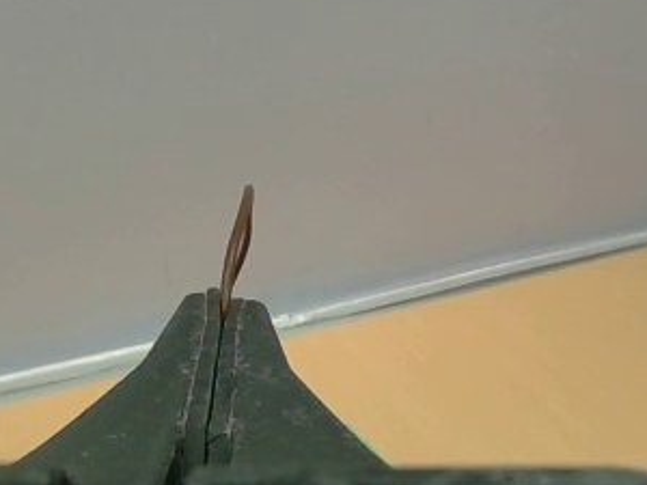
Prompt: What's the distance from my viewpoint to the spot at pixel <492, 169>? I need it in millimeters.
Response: Approx. 811mm.

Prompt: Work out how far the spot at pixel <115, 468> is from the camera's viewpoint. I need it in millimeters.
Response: Approx. 75mm.

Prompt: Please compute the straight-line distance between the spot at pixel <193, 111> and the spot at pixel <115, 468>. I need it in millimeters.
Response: Approx. 587mm.

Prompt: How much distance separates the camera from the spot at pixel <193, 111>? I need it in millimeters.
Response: Approx. 643mm.

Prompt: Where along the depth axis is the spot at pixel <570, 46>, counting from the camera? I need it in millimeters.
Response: Approx. 776mm.

